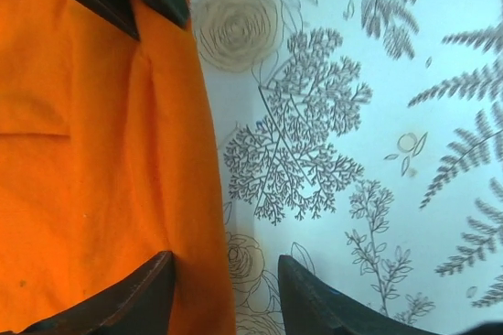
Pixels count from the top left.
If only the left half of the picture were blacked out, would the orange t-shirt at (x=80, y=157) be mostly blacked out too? Yes
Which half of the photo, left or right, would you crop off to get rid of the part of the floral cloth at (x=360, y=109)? Right
